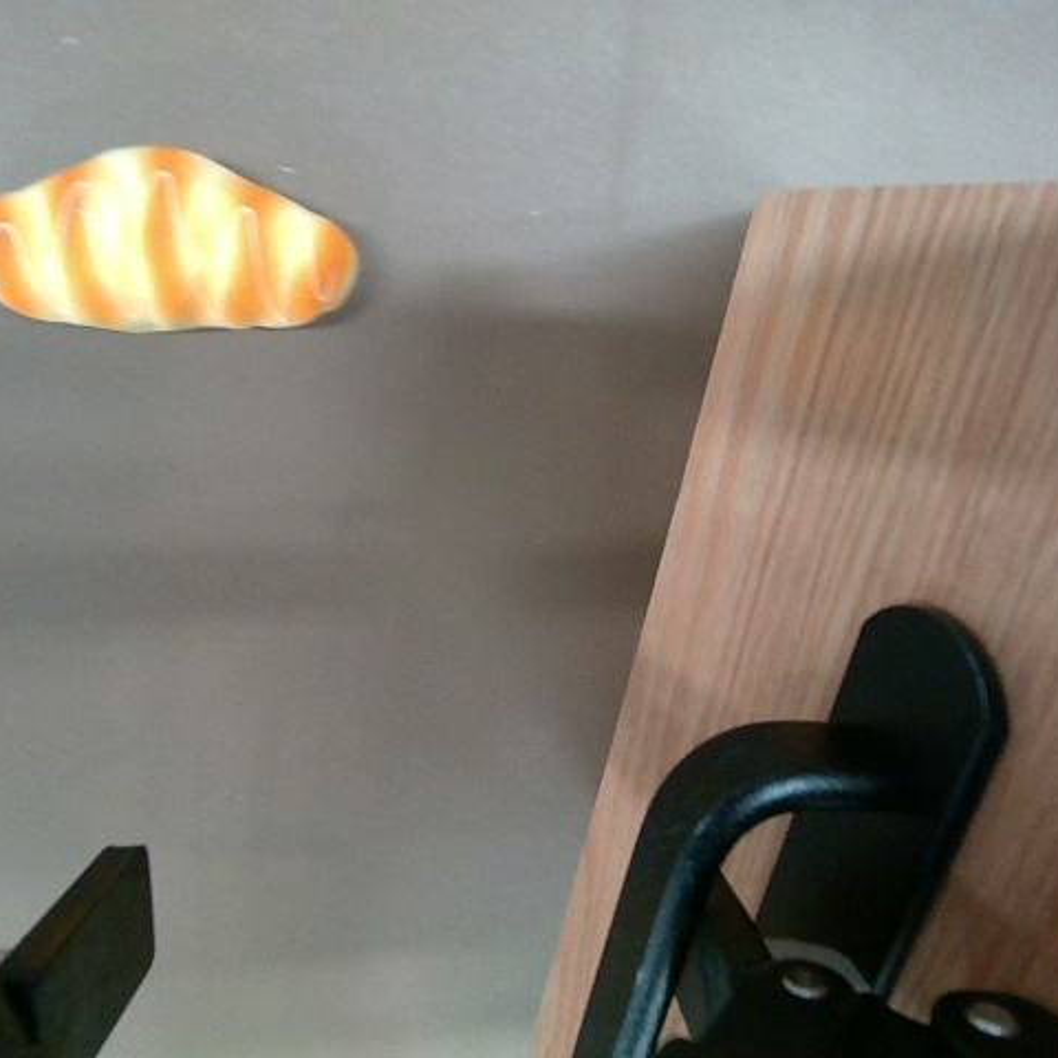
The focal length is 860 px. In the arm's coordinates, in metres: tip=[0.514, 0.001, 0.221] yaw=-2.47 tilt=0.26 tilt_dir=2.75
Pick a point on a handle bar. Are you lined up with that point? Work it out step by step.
Handle bar: at (702, 851)
Where the gripper would land: (362, 471)
Gap right in the image ≈ 0.045 m
Gap up in the image ≈ 0.017 m (measured in the arm's xy plane; from this camera angle, the point appears below the landing spot)
Image right, in the arm's axes = (cos(yaw), sin(yaw)) = (cos(-2.47), sin(-2.47)) = (-0.783, -0.622)
Image up, in the arm's axes = (-sin(yaw), cos(yaw)) = (0.622, -0.783)
Move = gap right × image right + gap up × image up = 0.045 × (-0.783, -0.622) + 0.017 × (0.622, -0.783) = (-0.025, -0.041) m
Goal = tip + move = (0.514, 0.001) + (-0.025, -0.041) = (0.489, -0.040) m
Length of the move = √((-0.025)² + (-0.041)²) = 0.048 m
Lined up (within 0.02 m)? 0.048 ≥ 0.02, so no
